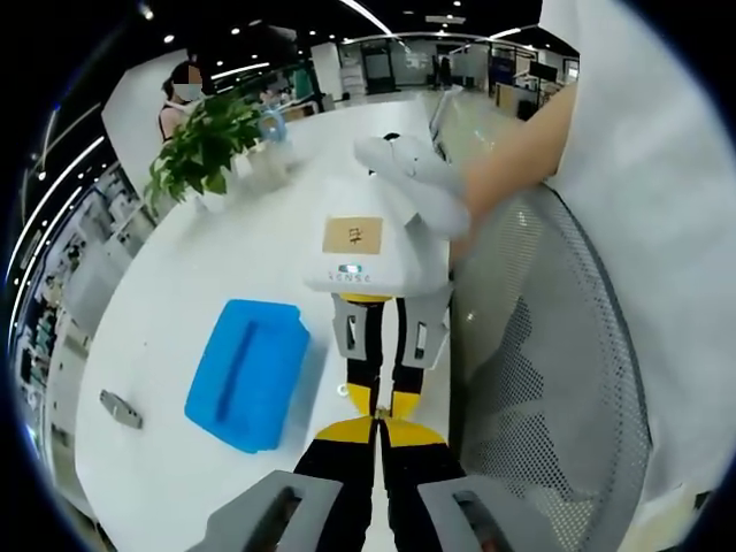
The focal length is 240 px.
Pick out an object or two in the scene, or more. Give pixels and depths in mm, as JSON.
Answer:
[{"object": "blue container", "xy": [248, 373], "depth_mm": 273}, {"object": "potted plant", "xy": [207, 145], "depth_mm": 379}]

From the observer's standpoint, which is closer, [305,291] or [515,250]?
[515,250]

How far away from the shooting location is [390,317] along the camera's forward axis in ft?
0.972

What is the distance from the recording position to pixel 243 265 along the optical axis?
0.402m

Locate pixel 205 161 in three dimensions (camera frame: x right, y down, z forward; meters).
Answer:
(-0.414, -0.323, 0.390)

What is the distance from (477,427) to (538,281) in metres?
0.173

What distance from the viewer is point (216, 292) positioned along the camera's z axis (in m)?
0.372

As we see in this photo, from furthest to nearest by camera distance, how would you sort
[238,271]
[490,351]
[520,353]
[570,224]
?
[238,271] > [490,351] > [520,353] > [570,224]

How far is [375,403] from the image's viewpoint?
0.188 metres

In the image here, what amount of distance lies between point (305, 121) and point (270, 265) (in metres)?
1.283

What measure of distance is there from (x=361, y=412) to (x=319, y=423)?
7.8 cm

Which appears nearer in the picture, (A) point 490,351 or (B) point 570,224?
(B) point 570,224

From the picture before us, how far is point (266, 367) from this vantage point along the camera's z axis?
0.903ft

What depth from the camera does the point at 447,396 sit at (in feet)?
0.762

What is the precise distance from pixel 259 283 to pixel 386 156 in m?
0.353

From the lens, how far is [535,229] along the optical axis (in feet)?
0.717

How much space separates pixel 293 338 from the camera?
0.254 m

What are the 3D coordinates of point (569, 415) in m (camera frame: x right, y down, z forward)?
(0.178, 0.110, 0.157)
